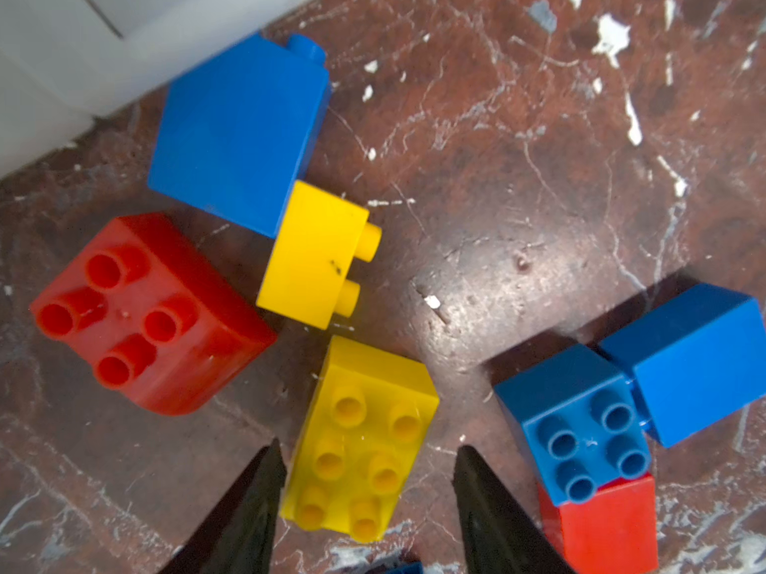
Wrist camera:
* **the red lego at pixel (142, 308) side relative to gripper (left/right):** left
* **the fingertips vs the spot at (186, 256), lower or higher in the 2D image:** lower
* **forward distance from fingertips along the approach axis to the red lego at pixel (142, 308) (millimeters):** 8
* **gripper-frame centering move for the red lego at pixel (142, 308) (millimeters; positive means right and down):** -54, -45
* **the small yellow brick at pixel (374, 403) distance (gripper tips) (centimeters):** 2.3
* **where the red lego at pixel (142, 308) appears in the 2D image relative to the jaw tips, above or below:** above
